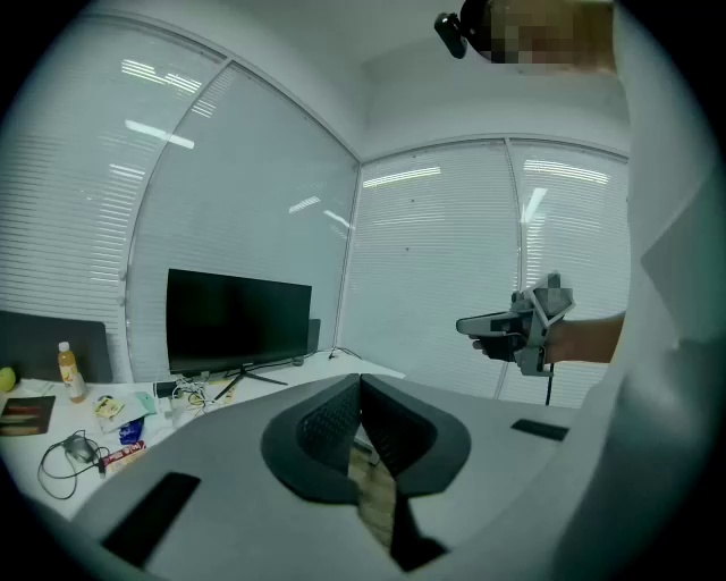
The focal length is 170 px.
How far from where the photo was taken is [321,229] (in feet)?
3.531

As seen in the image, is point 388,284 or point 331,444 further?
point 388,284

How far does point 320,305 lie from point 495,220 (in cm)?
119.1

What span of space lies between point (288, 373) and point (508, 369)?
1124mm

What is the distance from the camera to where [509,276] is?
2.387 ft

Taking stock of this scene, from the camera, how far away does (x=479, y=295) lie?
0.812m

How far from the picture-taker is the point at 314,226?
1.027 meters

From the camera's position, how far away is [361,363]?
1.046 m

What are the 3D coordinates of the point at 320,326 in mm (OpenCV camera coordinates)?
(-273, 236, 1105)

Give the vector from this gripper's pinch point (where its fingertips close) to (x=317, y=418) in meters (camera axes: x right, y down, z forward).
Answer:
(-0.027, 0.001, -0.048)

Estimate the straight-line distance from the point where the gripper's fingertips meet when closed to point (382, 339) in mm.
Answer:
1042

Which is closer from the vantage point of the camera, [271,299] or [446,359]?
[271,299]

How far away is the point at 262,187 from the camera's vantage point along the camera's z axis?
0.708 meters

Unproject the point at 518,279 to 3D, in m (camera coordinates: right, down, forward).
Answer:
(0.809, -0.057, 0.698)

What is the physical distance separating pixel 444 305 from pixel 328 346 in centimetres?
85.0

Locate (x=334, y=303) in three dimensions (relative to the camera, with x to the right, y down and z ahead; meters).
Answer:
(-0.204, 0.095, 1.247)

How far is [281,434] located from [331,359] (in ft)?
3.591

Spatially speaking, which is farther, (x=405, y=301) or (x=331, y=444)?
(x=405, y=301)

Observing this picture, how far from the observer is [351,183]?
126.8cm

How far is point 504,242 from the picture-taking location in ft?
2.457

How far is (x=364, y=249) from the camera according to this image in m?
1.241

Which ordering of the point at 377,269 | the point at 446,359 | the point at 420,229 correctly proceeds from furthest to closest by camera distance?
the point at 377,269 → the point at 420,229 → the point at 446,359

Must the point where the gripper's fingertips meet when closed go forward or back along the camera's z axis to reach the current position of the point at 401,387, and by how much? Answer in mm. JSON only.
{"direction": "back", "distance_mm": 27}

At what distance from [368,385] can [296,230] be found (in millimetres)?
991

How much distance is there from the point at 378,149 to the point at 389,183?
0.398 meters

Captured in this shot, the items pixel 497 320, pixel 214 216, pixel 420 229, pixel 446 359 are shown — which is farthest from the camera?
pixel 420 229

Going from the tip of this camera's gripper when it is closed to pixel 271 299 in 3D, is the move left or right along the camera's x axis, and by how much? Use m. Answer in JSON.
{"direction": "left", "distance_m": 0.377}
